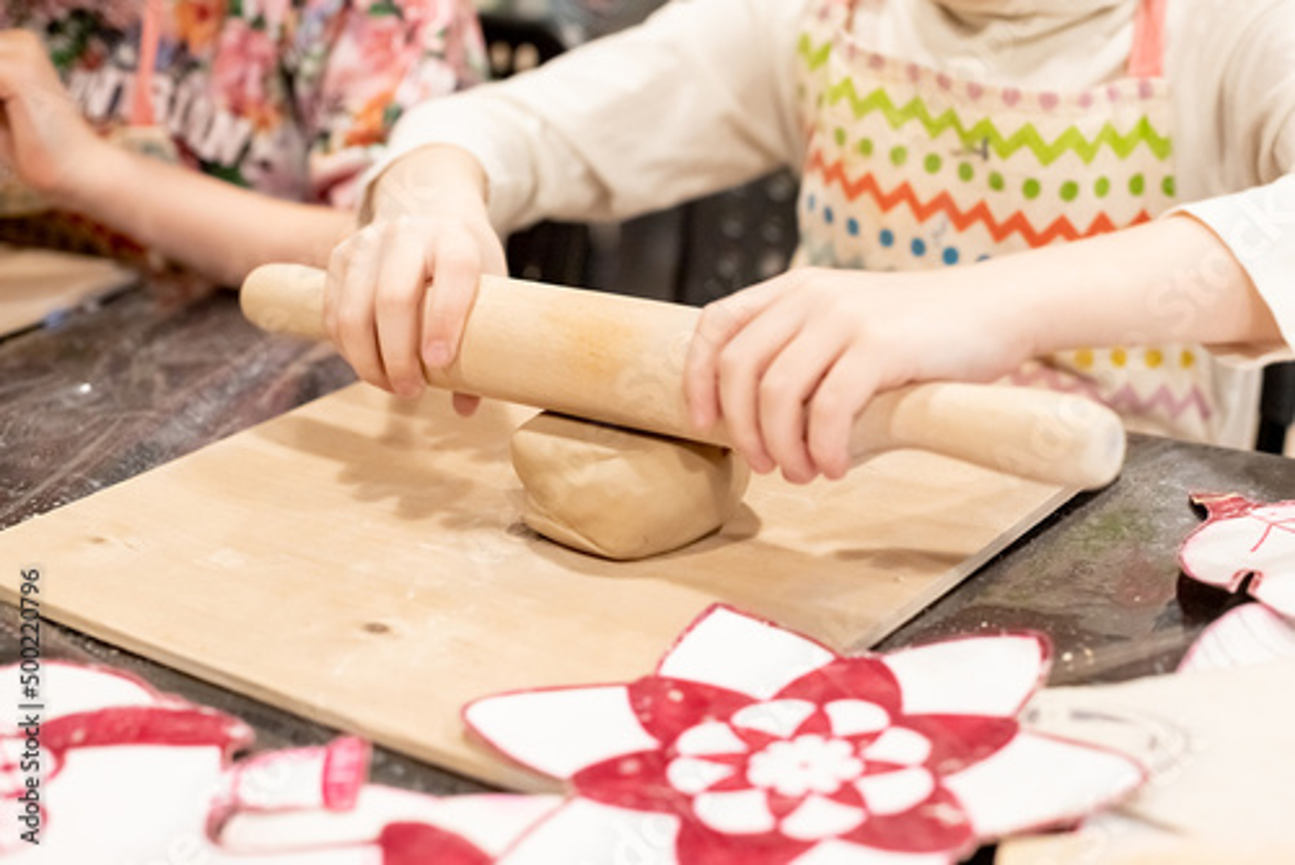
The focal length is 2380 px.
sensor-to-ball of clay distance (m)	1.013
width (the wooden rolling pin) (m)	0.053
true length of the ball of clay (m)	0.095
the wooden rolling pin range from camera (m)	1.008
